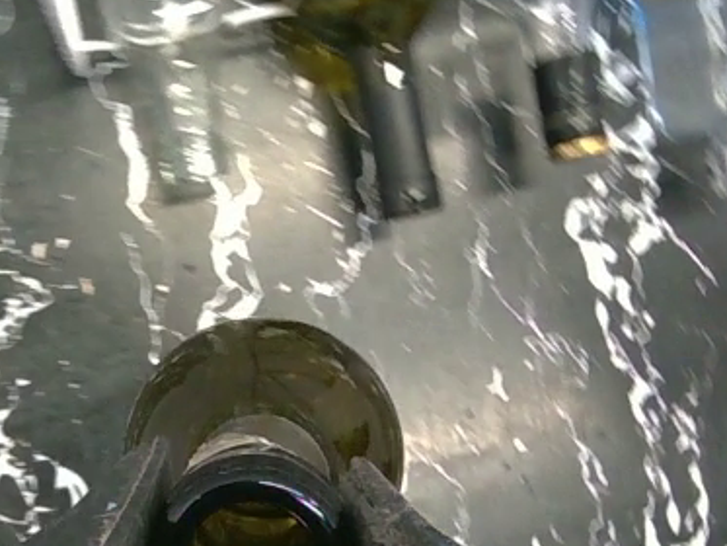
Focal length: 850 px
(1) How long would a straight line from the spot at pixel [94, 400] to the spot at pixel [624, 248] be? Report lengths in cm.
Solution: 29.0 centimeters or so.
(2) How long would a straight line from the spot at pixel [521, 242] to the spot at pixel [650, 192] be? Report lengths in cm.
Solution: 7.8 centimeters or so.
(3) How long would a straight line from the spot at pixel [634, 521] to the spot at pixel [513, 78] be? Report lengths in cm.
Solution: 24.7 centimeters or so.
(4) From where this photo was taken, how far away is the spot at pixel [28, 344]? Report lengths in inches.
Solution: 15.6 inches or so.
